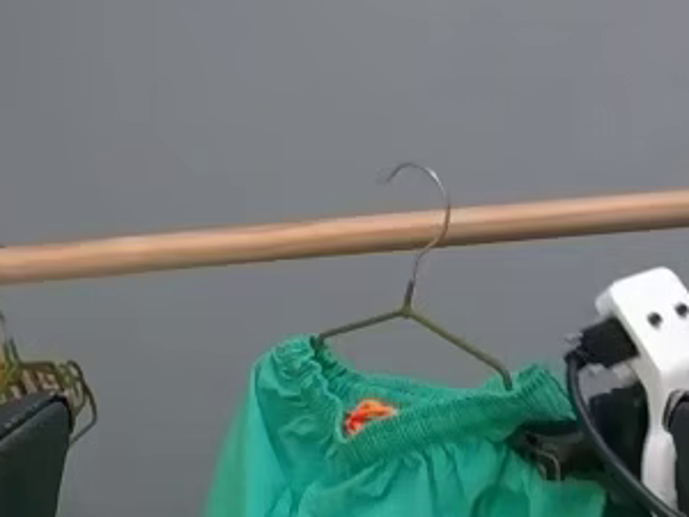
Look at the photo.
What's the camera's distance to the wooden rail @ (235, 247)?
Roughly 672mm from the viewpoint.
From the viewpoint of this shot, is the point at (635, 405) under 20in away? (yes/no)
yes
